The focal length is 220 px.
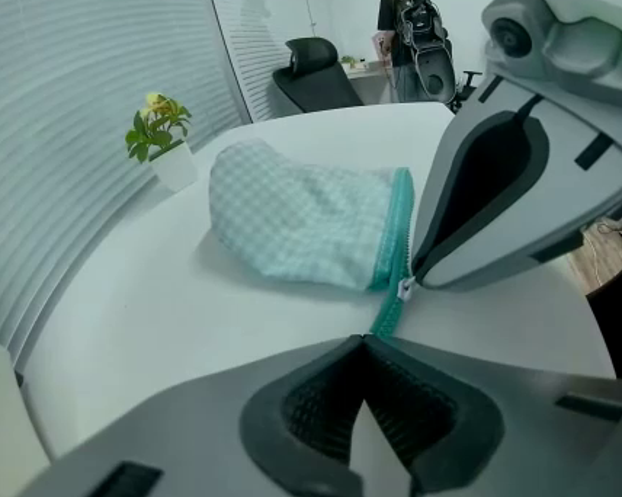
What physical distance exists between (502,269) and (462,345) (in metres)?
0.051

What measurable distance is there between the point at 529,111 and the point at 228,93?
0.746 metres

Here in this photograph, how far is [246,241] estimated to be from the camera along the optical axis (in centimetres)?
16.2

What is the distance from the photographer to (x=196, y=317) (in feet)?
0.523

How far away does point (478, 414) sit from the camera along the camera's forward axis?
3.6cm

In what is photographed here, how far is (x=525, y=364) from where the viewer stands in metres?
0.075

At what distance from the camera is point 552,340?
74mm

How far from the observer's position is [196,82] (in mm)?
456

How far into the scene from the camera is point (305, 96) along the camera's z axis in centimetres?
77.5

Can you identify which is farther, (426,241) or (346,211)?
(346,211)

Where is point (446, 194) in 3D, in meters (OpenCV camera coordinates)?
(0.069, -0.028, 0.095)

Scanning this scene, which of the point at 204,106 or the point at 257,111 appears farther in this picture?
the point at 257,111

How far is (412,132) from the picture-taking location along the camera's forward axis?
28.2 cm

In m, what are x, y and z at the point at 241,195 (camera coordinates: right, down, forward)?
(-0.056, -0.041, 0.172)

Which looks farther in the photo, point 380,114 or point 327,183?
point 380,114

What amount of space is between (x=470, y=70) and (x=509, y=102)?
2824 mm

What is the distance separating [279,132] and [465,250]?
0.435m

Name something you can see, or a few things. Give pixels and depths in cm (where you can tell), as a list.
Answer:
- zipper [394, 243]: 13.4 cm
- office chair [314, 71]: 81.9 cm
- person [391, 13]
